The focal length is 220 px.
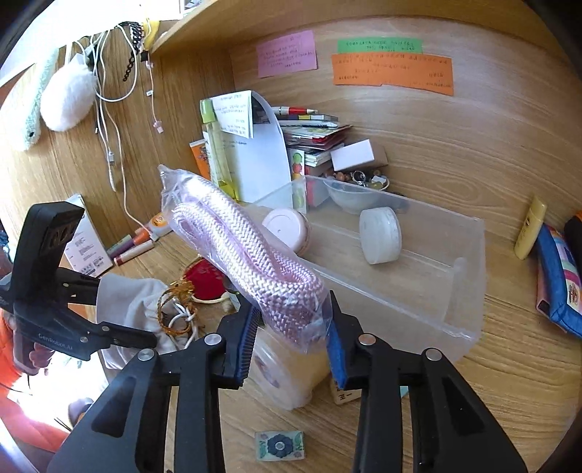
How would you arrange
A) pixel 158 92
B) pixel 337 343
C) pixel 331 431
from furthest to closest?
pixel 158 92
pixel 331 431
pixel 337 343

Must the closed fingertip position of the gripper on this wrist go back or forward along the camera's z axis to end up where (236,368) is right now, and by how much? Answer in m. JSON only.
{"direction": "back", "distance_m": 0.064}

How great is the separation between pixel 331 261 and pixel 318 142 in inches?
6.91

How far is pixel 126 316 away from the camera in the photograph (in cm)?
16.8

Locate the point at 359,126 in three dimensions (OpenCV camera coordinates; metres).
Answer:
(0.127, -0.204, 0.345)

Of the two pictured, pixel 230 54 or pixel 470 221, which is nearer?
pixel 470 221

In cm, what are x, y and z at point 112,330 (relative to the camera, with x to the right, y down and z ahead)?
(-14.4, 7.3, 13.3)

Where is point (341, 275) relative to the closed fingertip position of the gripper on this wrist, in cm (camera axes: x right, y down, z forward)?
(6.3, 0.3, 12.8)

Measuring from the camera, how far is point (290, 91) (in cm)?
38.3

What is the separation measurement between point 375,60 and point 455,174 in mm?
225

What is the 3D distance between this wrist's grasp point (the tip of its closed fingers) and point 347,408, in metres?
0.105

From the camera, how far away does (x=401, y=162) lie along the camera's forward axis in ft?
1.088

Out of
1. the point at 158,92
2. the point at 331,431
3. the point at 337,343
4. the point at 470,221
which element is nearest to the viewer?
the point at 337,343

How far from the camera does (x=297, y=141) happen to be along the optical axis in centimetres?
31.7

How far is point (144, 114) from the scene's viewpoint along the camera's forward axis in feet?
1.031

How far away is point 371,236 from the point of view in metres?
0.245

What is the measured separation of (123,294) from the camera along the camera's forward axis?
0.179 m

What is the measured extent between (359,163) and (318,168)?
6.6 cm

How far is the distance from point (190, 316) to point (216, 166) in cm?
28.4

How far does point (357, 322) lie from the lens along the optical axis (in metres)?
0.088

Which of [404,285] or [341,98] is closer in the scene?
[404,285]

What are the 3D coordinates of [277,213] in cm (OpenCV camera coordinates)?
(-1.2, -3.4, 26.8)

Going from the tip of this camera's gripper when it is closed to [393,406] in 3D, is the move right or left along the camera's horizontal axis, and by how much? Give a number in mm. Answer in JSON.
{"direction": "right", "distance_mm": 29}

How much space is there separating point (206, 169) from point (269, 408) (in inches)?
17.75

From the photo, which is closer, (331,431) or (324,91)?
(331,431)

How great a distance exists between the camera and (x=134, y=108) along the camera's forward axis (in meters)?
0.292

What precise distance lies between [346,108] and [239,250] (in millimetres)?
363
